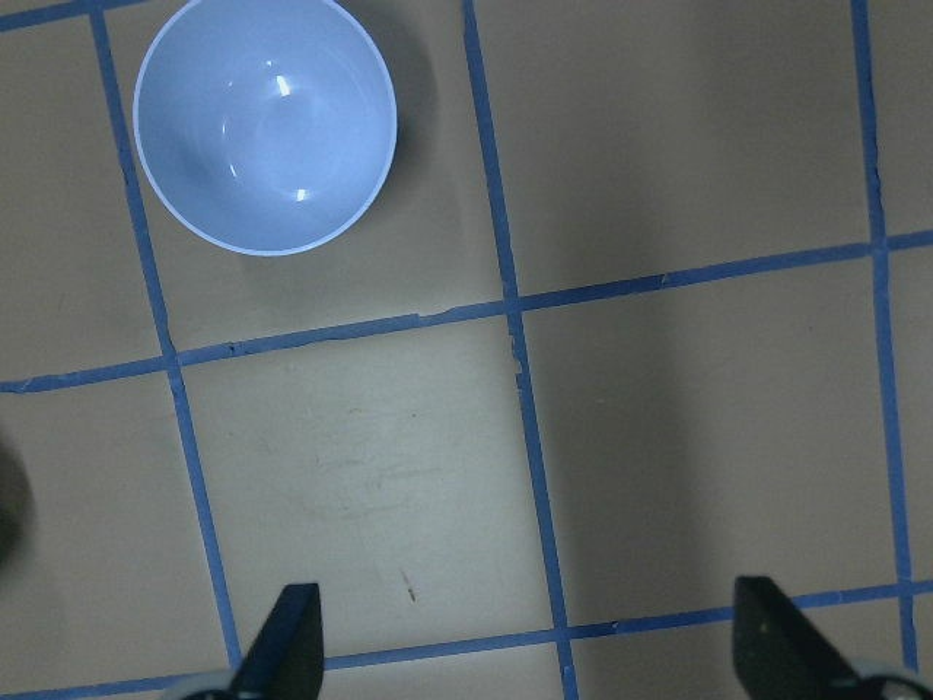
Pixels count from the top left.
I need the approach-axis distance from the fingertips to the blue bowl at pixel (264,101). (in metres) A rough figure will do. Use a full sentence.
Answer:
Moving straight along its axis, the tool tip reaches the level of the blue bowl at pixel (264,101) after 0.30 metres.
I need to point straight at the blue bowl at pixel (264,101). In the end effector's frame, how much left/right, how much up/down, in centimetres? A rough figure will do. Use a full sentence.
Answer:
To line the gripper up with the blue bowl at pixel (264,101) in its own frame, it should move 15 centimetres to the left and 19 centimetres up.
